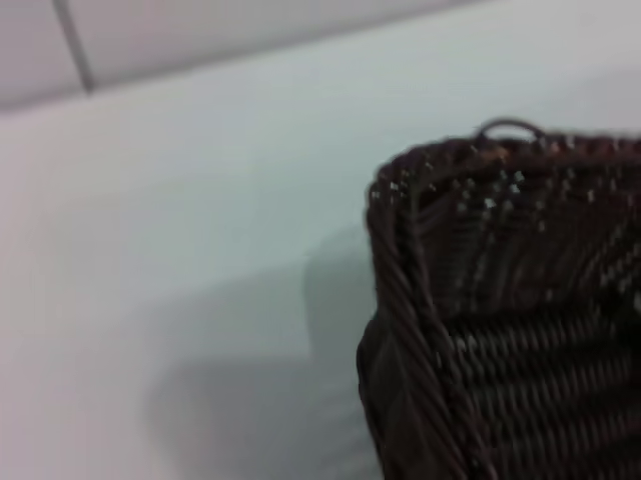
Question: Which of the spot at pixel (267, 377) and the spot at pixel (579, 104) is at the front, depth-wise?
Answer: The spot at pixel (267, 377)

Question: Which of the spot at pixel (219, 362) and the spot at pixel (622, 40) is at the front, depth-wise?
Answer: The spot at pixel (219, 362)

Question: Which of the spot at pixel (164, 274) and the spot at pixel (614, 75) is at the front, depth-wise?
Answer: The spot at pixel (164, 274)

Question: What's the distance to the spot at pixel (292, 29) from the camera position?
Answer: 52.6 cm

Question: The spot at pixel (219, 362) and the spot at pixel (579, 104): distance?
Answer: 34.8 cm

